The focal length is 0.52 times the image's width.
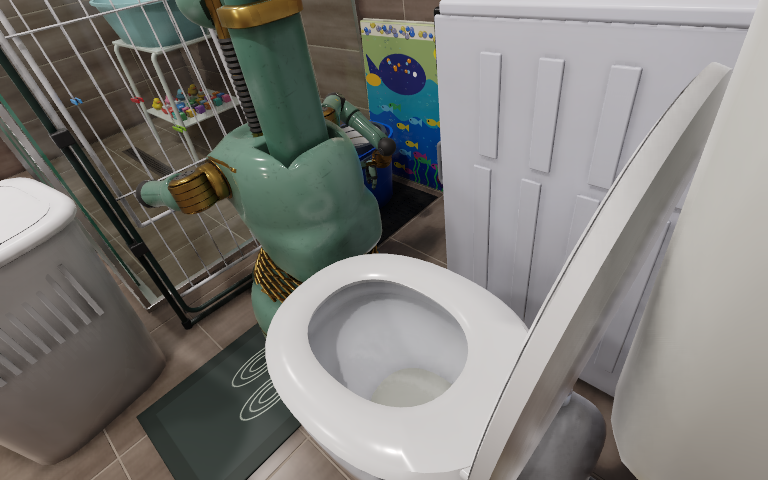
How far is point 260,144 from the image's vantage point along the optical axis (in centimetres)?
83.5

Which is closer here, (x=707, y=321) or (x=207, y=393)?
(x=707, y=321)

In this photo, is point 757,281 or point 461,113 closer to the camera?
point 757,281

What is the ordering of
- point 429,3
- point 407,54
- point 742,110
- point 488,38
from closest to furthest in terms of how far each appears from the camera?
point 742,110
point 488,38
point 429,3
point 407,54

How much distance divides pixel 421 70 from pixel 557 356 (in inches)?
57.02

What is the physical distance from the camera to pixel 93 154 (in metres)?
1.04

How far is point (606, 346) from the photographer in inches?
33.89

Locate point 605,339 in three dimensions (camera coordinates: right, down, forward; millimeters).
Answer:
(460, 207, 852)

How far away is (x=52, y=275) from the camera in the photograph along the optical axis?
0.86 meters

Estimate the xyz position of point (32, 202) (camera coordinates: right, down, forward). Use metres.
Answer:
(-0.776, -0.083, 0.906)

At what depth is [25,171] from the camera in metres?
2.47

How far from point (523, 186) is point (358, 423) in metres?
0.52

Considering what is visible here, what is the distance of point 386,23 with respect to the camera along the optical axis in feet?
4.87

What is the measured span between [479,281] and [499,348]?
0.44 meters

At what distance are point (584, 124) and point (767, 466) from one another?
0.58 m

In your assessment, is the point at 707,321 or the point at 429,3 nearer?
the point at 707,321

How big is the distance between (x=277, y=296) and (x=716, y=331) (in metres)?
0.99

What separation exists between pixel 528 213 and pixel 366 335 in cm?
40.5

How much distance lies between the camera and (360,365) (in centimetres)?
81.1

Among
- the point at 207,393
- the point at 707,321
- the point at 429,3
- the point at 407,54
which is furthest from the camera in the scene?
the point at 407,54

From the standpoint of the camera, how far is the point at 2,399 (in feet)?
2.81

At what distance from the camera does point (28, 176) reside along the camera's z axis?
2.41 meters

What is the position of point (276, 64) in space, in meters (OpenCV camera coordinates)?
(-0.183, -0.298, 0.697)
